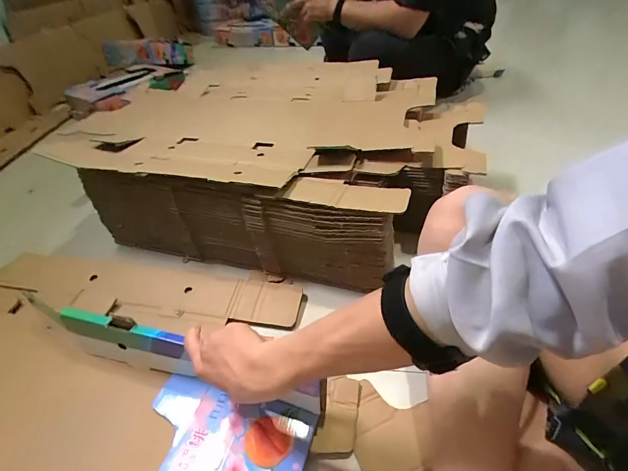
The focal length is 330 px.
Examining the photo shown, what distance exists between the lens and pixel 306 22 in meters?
1.105

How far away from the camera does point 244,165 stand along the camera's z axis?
1.934ft

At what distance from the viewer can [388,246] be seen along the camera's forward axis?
0.499 meters

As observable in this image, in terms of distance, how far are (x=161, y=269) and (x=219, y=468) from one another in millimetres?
384

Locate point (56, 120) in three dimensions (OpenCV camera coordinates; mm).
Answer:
(-1057, -473, 1359)

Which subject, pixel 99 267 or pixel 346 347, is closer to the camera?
pixel 346 347

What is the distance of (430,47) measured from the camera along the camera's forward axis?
109.1 centimetres

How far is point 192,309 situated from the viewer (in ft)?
1.852

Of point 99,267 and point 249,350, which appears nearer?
point 249,350

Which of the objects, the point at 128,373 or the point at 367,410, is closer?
the point at 367,410

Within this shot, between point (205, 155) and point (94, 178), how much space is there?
0.220 m

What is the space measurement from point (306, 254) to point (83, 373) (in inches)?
14.87

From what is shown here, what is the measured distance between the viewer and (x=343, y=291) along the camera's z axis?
59.0 cm

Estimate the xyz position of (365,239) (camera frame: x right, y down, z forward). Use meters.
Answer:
(0.078, 0.006, 0.501)

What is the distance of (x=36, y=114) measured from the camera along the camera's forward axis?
51.32 inches

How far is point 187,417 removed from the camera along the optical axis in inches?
16.52

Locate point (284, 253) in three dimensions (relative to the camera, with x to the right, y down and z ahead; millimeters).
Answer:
(-51, 30, 567)

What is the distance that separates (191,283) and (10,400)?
0.288m

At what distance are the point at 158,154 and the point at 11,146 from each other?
107.5 centimetres

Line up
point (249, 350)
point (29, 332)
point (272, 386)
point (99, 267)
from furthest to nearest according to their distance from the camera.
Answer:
point (99, 267)
point (29, 332)
point (249, 350)
point (272, 386)

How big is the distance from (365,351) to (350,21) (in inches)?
45.55

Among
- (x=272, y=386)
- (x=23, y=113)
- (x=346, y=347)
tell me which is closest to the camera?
(x=346, y=347)

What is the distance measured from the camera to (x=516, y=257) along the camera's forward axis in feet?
0.614
